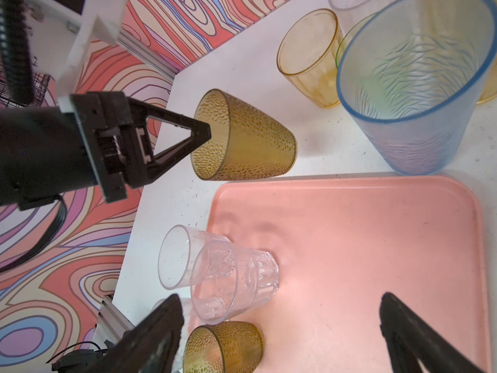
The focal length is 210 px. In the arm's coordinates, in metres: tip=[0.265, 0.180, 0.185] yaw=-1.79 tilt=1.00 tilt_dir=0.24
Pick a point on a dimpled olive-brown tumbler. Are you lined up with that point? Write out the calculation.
Dimpled olive-brown tumbler: pixel (251, 148)
Spot straight below the gripper: (370, 290)
Offset right in the image ~ -0.064 m
Offset up in the image ~ 0.121 m
Image right, in the arm's axes = (cos(yaw), sin(yaw)) = (cos(-1.79), sin(-1.79)) = (-0.217, -0.976)
Image up, in the arm's axes = (-sin(yaw), cos(yaw)) = (0.976, -0.217)
Move = offset right * image right + offset up * image up = -0.064 * (-0.217, -0.976) + 0.121 * (0.976, -0.217) = (0.132, 0.036) m
New position = tip + move = (0.265, 0.180) + (0.132, 0.036) = (0.397, 0.216) m
Length of the move = sqrt(0.132**2 + 0.036**2) = 0.137 m
Lined up (within 0.02 m)? 0.137 >= 0.02, so no
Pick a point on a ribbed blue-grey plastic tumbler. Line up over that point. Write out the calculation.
Ribbed blue-grey plastic tumbler: pixel (418, 57)
Spot straight below the gripper: (370, 290)
Offset right in the image ~ 0.084 m
Offset up in the image ~ 0.160 m
Image right, in the arm's axes = (cos(yaw), sin(yaw)) = (cos(-1.79), sin(-1.79)) = (-0.217, -0.976)
Image up, in the arm's axes = (-sin(yaw), cos(yaw)) = (0.976, -0.217)
Move = offset right * image right + offset up * image up = 0.084 * (-0.217, -0.976) + 0.160 * (0.976, -0.217) = (0.138, -0.117) m
New position = tip + move = (0.265, 0.180) + (0.138, -0.117) = (0.403, 0.063) m
Length of the move = sqrt(0.138**2 + (-0.117)**2) = 0.181 m
Lined up already (within 0.02 m)? 0.181 >= 0.02, so no
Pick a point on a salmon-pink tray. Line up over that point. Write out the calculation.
Salmon-pink tray: pixel (358, 238)
Spot straight below the gripper: (370, 290)
Offset right in the image ~ -0.004 m
Offset up in the image ~ 0.052 m
Image right, in the arm's axes = (cos(yaw), sin(yaw)) = (cos(-1.79), sin(-1.79)) = (-0.217, -0.976)
Image up, in the arm's axes = (-sin(yaw), cos(yaw)) = (0.976, -0.217)
Move = offset right * image right + offset up * image up = -0.004 * (-0.217, -0.976) + 0.052 * (0.976, -0.217) = (0.052, -0.007) m
New position = tip + move = (0.265, 0.180) + (0.052, -0.007) = (0.317, 0.173) m
Length of the move = sqrt(0.052**2 + (-0.007)**2) = 0.052 m
Lined up already (within 0.02 m)? 0.052 >= 0.02, so no
